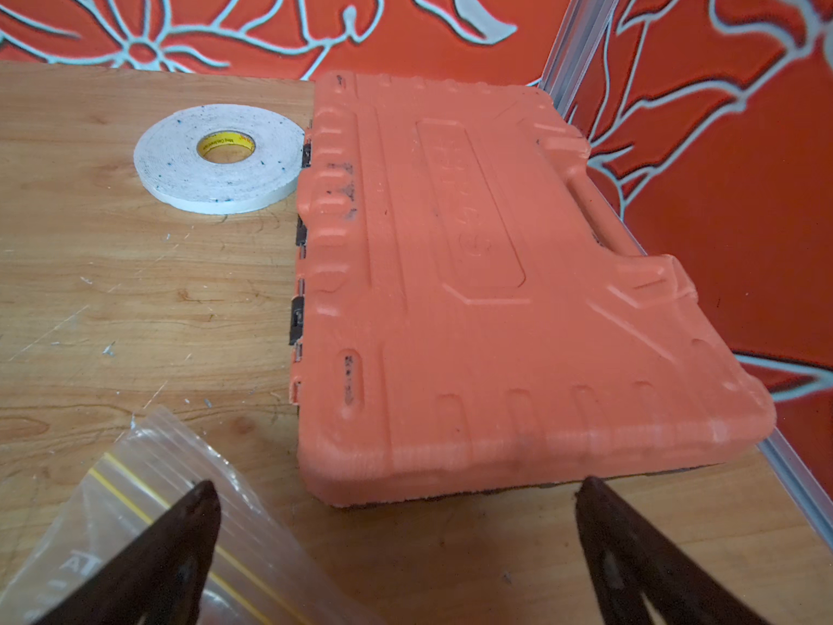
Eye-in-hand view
Query: how much the gripper must go left-right, up-down and front-back for touching the tape roll? [m] Answer in JSON. Count left and up and forward as positive.
Result: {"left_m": 0.142, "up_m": 0.045, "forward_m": 0.235}
Query: Do I correct left or right to get aligned with the orange case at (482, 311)? Answer in JSON.
Result: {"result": "right"}
Query: how far do the fingers have to go forward to get to the orange case
[m] Answer in JSON.
Result: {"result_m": 0.072}
Query: camera image wise should i go up or down to be aiming at the orange case
Answer in JSON.
Result: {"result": "up"}
